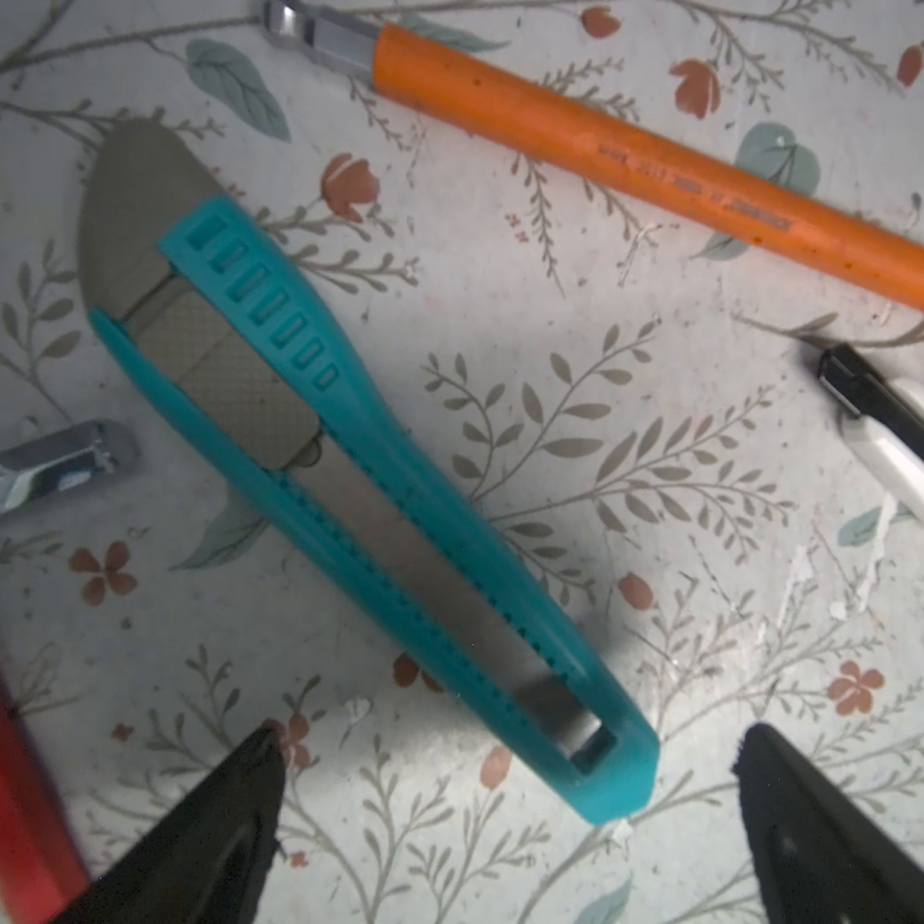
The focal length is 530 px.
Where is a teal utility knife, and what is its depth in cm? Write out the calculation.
Location: (215, 326)
Edge pixels: (88, 180), (638, 809)
Apparent size = √((638 - 88)² + (809 - 180)²) = 836 px
True size ≈ 15.7 cm
Distance = focal length × true size / apparent size = 530 × 15.7 / 836 = 10.0 cm
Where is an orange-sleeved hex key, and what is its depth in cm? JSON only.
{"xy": [434, 79], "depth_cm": 9.9}
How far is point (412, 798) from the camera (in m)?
0.12
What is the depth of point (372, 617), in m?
0.10
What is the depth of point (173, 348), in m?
0.09
